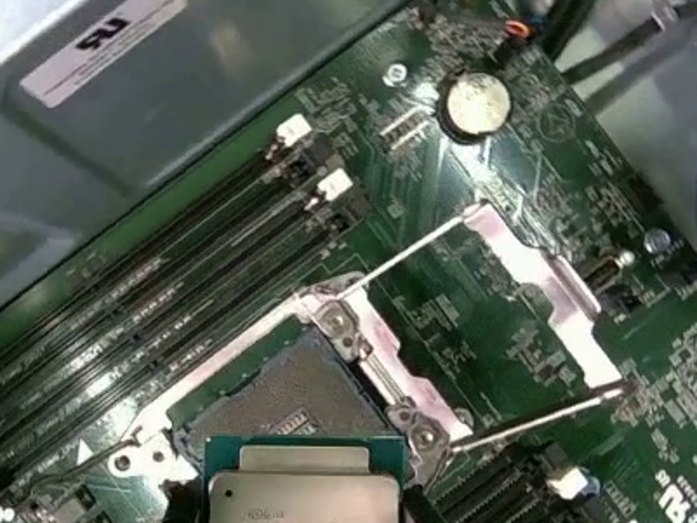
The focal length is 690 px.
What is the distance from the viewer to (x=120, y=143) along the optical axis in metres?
0.16

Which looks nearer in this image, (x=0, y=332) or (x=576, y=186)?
(x=0, y=332)

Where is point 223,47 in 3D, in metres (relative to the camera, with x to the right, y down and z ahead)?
(-0.028, -0.048, 0.153)

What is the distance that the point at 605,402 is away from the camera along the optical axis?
0.23 m

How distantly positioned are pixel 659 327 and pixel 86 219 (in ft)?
0.61

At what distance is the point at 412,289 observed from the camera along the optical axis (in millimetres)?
229

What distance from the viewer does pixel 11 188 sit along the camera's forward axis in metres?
0.14

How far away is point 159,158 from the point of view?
0.645ft

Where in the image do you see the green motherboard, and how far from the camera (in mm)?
(687, 372), 239 mm

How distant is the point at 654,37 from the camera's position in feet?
0.84

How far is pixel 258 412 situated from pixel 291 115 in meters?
0.10

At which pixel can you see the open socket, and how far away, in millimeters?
(296, 395), 220 millimeters

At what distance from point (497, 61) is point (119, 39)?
0.15 m

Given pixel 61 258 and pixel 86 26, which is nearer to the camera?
pixel 86 26

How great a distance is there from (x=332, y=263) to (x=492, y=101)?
73 mm

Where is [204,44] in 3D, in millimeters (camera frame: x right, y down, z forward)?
(-30, -46, 143)

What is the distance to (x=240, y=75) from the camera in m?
0.18

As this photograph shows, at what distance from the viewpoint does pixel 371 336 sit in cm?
21.6
